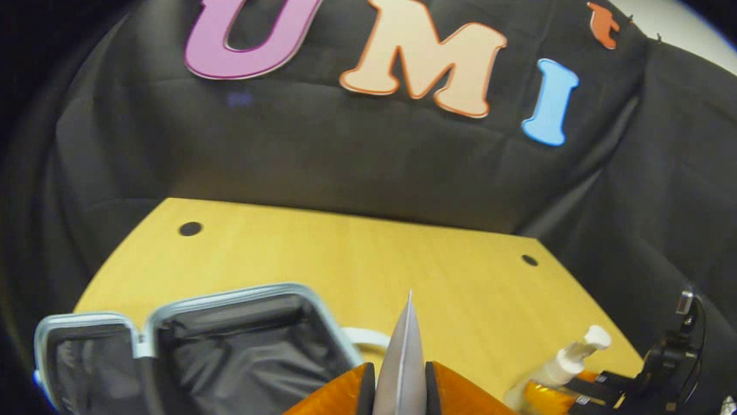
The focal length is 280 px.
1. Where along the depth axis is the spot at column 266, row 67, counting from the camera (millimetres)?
450 millimetres
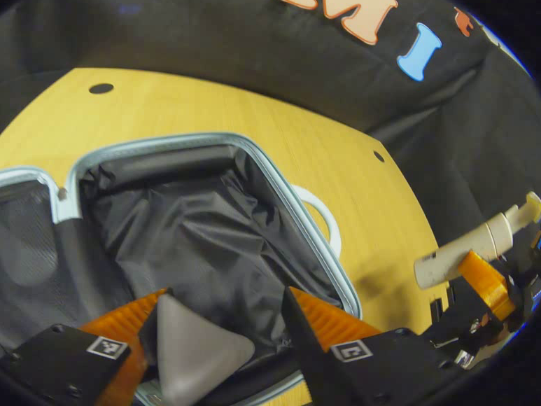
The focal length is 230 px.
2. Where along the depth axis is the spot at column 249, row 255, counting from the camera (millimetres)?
260 millimetres
